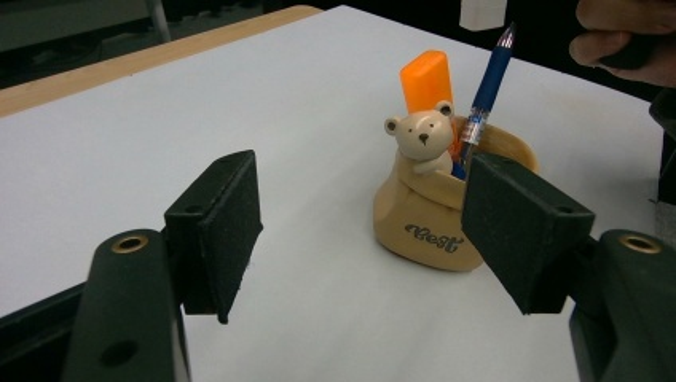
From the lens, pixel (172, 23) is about 212.2 centimeters away.
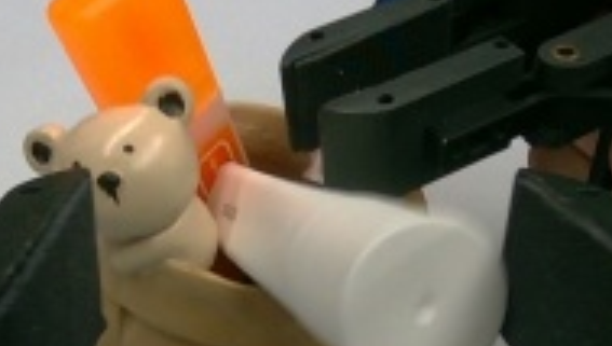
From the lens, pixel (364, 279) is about 9.0 centimeters away.
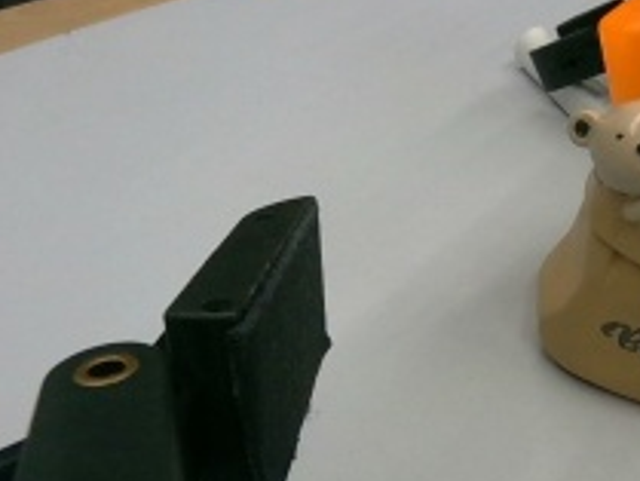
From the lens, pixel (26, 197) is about 30.9 centimeters away.
